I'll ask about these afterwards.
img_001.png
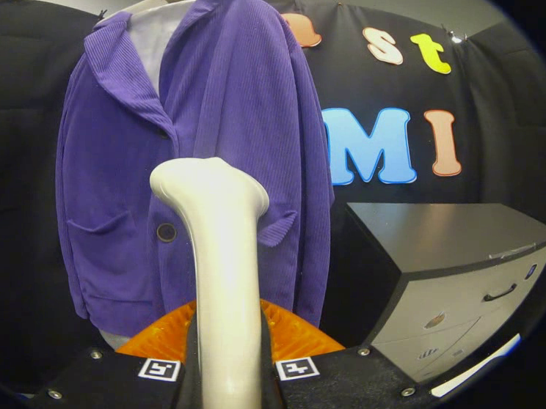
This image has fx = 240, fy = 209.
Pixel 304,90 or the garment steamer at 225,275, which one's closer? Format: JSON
{"value": "garment steamer at 225,275"}

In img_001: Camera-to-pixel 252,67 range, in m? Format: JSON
{"value_m": 0.227}

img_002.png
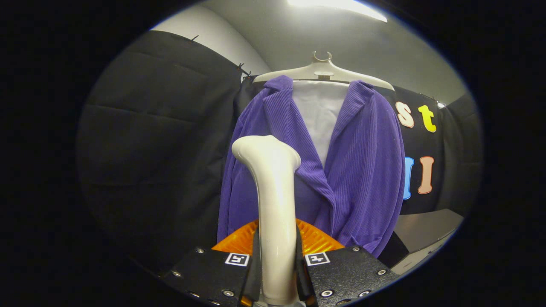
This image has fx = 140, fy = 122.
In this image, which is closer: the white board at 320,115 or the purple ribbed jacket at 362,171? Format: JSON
{"value": "purple ribbed jacket"}

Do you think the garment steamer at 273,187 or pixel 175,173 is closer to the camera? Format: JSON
{"value": "garment steamer at 273,187"}

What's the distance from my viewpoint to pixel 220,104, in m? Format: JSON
{"value_m": 0.821}

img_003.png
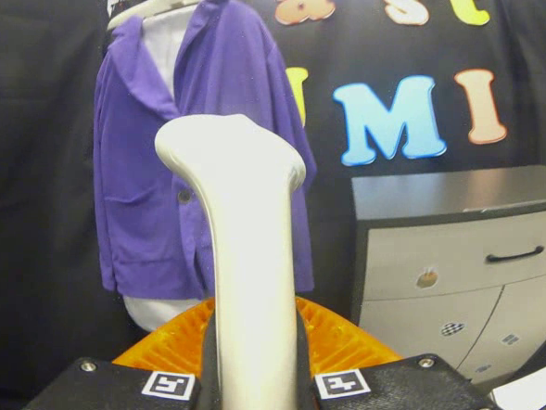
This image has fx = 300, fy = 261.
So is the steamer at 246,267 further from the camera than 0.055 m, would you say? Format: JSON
{"value": true}

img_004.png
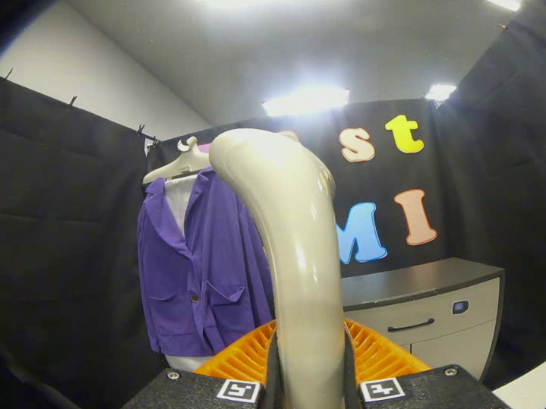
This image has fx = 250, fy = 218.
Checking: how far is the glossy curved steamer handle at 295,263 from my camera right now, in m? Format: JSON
{"value_m": 0.115}

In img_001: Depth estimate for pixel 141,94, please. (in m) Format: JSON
{"value_m": 0.214}

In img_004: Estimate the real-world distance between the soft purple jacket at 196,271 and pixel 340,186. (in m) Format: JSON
{"value_m": 0.827}

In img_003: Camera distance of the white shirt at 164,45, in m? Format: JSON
{"value_m": 0.459}

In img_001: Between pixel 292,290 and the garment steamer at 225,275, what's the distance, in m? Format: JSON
{"value_m": 0.168}

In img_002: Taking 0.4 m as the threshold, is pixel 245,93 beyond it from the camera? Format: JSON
{"value": true}

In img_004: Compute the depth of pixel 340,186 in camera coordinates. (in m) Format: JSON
{"value_m": 1.168}

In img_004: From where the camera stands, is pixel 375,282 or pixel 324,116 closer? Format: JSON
{"value": "pixel 375,282"}

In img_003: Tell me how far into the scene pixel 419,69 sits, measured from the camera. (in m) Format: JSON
{"value_m": 0.852}

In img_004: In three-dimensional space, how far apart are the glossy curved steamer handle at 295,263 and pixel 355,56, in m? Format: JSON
{"value_m": 2.986}

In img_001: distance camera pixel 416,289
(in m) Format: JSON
{"value_m": 0.238}

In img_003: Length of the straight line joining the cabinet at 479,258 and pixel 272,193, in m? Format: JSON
{"value_m": 0.418}

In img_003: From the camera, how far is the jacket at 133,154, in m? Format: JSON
{"value_m": 0.485}

